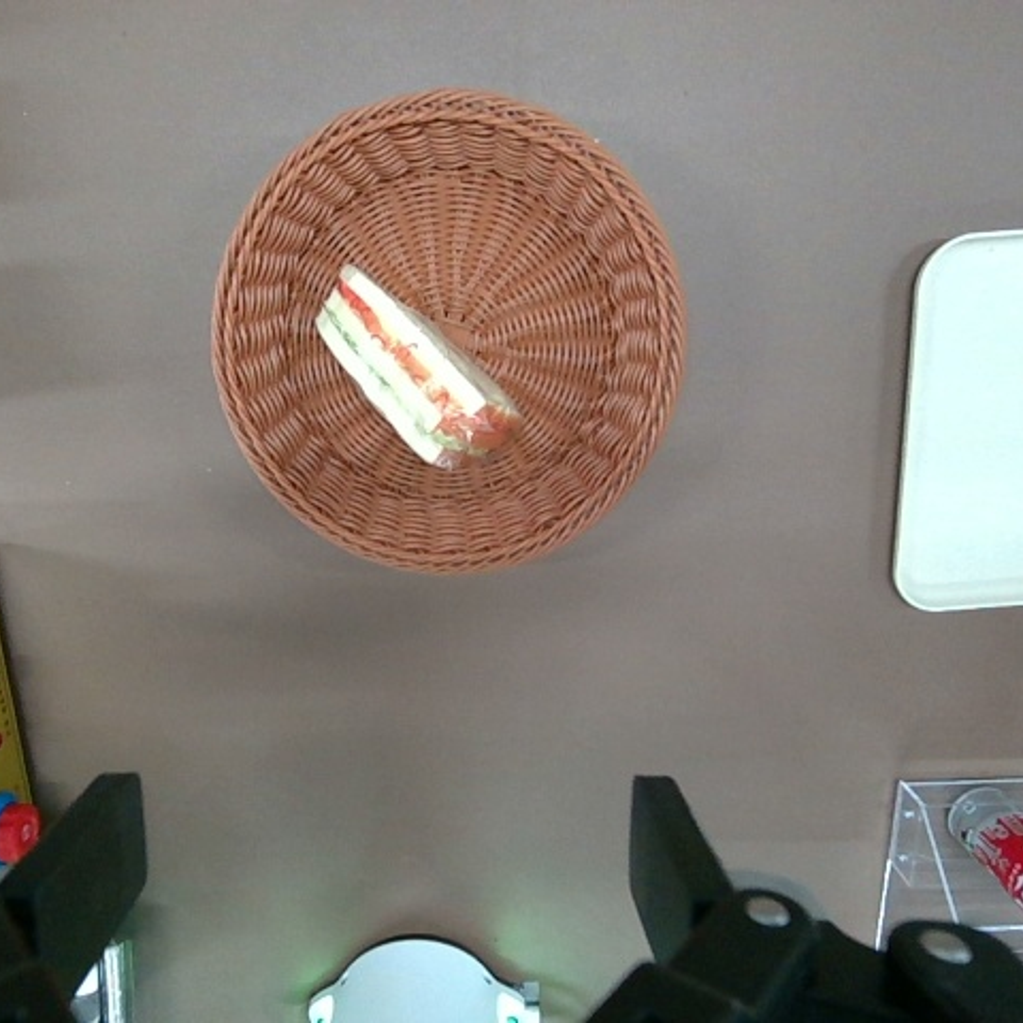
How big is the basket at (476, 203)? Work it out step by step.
Actual size ≈ 29.1 cm
Opposite edges: (448, 90), (448, 572)
Size in the image = 572 - 90 = 482 px
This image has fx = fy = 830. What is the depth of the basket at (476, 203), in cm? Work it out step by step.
Depth = focal length * actual size / size in the image = 830 * 29.1 / 482 = 50.1 cm
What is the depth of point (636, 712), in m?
0.643
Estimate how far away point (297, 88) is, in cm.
52.0
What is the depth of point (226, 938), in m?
0.709
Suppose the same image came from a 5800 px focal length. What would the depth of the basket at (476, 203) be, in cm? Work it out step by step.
Depth = focal length * actual size / size in the image = 5800 * 29.1 / 482 = 350.2 cm
